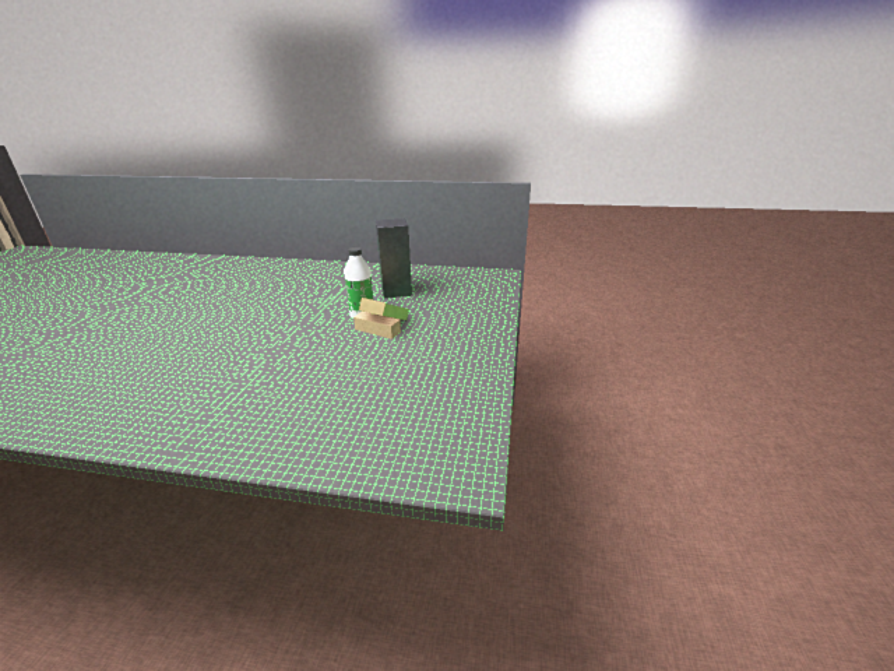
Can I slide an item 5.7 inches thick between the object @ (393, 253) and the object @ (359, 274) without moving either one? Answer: No.
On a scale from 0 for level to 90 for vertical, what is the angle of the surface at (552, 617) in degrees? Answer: 0
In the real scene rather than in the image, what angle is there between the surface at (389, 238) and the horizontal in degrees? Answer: 90
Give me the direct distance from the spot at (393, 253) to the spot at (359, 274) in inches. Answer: 5.8
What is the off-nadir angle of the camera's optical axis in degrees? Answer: 61
